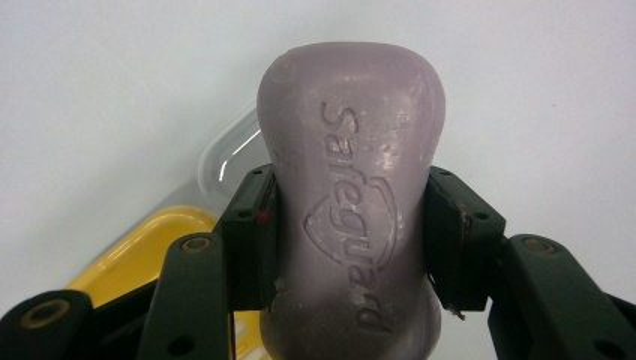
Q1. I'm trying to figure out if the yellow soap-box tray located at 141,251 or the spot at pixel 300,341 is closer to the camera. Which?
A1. spot at pixel 300,341

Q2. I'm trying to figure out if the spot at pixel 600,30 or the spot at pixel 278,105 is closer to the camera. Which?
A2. spot at pixel 278,105

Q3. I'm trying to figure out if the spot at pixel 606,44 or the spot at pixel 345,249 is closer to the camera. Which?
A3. spot at pixel 345,249

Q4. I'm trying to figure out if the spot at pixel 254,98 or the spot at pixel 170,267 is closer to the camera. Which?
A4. spot at pixel 170,267

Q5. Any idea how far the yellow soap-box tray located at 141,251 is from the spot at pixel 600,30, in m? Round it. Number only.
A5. 0.28

